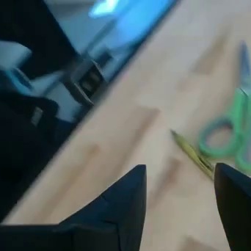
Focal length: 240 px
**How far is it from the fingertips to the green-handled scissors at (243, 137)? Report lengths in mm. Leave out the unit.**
143

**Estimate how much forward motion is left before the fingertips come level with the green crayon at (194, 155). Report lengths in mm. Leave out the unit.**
115

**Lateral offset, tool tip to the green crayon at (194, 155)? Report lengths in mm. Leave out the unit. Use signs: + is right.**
25

